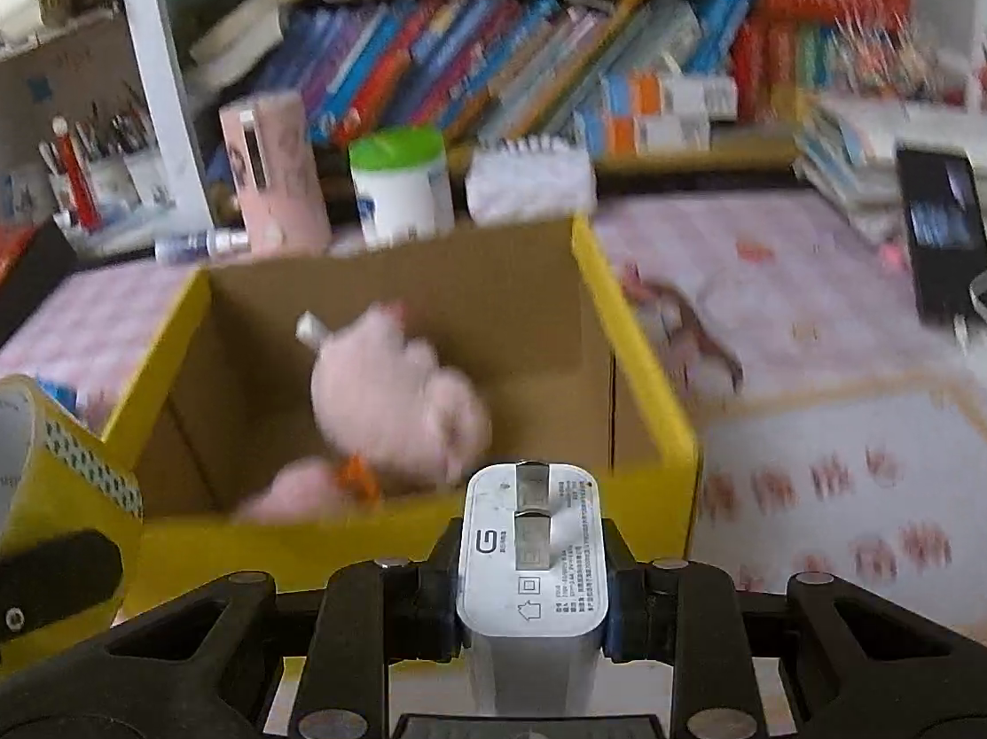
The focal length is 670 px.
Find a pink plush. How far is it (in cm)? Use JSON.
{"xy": [389, 406], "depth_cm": 35.6}
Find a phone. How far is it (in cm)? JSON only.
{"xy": [946, 234], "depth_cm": 45.9}
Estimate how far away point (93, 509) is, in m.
0.139
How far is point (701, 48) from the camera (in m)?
0.692
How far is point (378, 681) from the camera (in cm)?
6.4
